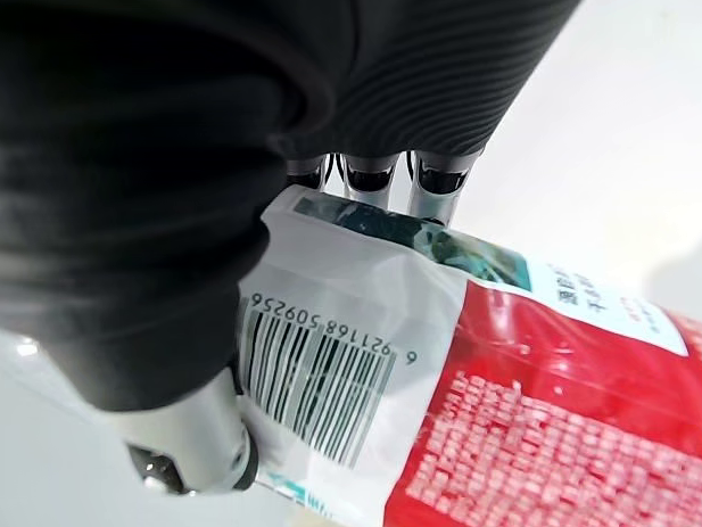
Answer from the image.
* **closer to camera (the spot at pixel <519, 54> vs the spot at pixel <609, 372>):** spot at pixel <519, 54>
* **closer to camera (the spot at pixel <139, 243> vs the spot at pixel <315, 277>):** spot at pixel <139, 243>
* **closer to camera (the spot at pixel <435, 418> vs the spot at pixel <51, 164>):** spot at pixel <51, 164>
* **the spot at pixel <522, 362> z-depth (meters):** 0.081
